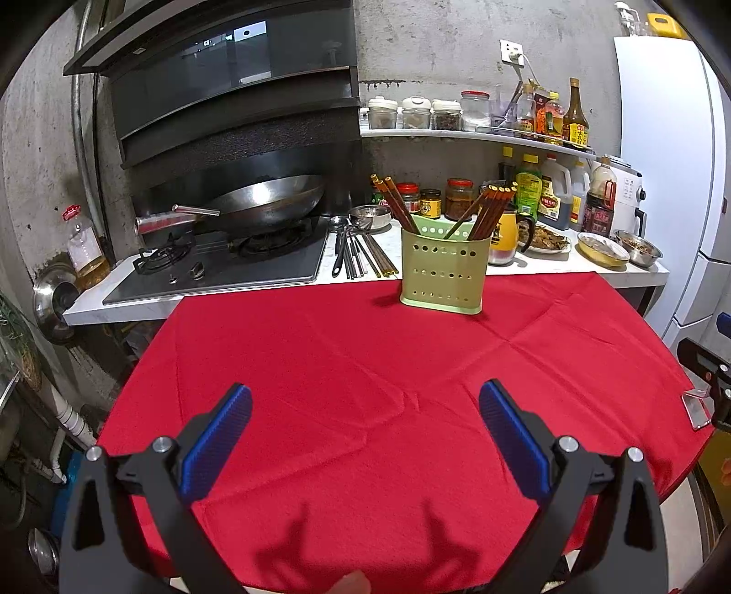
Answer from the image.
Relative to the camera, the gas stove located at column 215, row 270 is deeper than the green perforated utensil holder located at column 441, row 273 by 21.1 centimeters.
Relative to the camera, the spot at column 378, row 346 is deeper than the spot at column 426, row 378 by 5.3 centimeters.
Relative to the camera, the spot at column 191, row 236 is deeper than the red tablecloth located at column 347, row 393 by 45.6 centimeters.
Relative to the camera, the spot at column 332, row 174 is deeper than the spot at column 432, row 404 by 49.8 centimeters.
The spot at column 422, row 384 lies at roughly 33.6 centimeters from the camera.
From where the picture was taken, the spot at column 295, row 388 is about 34.2 centimeters away.
